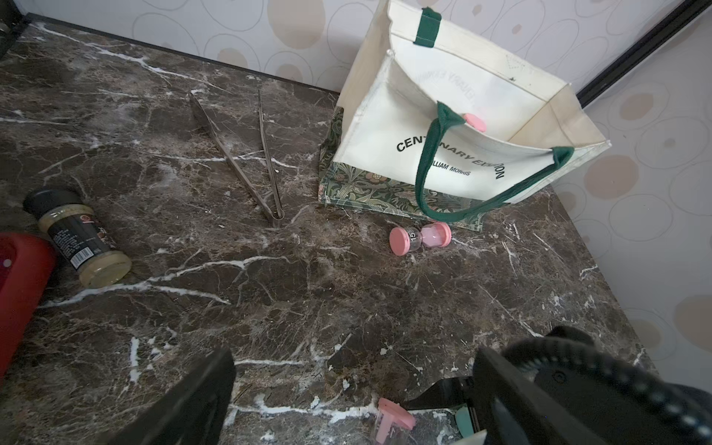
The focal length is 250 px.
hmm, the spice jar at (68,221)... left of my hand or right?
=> left
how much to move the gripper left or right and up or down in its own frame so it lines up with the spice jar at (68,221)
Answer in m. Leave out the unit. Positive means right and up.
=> [-0.283, -0.024]
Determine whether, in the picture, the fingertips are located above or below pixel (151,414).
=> above
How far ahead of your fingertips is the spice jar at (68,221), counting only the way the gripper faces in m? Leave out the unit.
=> 0.159
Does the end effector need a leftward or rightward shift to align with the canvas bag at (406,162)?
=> right
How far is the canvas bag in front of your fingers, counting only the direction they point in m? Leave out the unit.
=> 0.285
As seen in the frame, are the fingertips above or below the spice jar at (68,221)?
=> below
